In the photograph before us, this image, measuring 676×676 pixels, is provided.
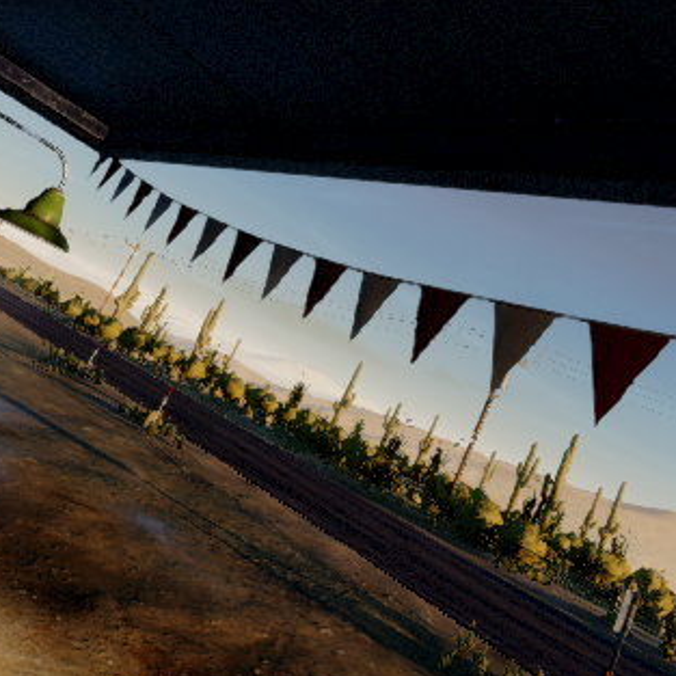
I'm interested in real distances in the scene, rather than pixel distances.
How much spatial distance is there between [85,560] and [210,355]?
186 feet

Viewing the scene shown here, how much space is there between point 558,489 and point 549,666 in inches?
1729

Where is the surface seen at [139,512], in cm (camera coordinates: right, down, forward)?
(-270, 231, 1023)

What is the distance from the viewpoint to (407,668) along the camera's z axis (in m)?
8.73

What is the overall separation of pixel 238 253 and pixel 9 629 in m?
3.24

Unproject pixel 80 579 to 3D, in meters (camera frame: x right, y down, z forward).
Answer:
(-2.38, 2.19, 7.06)

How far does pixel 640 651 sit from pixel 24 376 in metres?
17.8

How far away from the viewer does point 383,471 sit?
31.5m

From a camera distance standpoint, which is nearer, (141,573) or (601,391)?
(601,391)

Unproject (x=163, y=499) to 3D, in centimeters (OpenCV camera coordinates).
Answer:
(-271, 244, 1160)

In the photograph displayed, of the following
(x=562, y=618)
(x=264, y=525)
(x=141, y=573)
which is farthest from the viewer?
(x=562, y=618)

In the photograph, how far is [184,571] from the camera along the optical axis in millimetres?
8613

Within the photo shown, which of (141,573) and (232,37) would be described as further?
(141,573)

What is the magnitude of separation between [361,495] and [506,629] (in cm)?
1401

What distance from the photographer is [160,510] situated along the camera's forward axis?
35.6 ft

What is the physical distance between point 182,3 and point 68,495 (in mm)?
7287

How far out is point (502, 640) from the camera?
12133mm

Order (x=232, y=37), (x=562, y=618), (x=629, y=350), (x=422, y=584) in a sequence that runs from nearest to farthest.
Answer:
(x=629, y=350), (x=232, y=37), (x=422, y=584), (x=562, y=618)

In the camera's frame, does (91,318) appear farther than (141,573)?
Yes

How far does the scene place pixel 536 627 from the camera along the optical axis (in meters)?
15.1

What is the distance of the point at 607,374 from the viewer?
8.81 ft

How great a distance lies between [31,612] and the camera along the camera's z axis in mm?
5995

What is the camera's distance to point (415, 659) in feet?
30.2
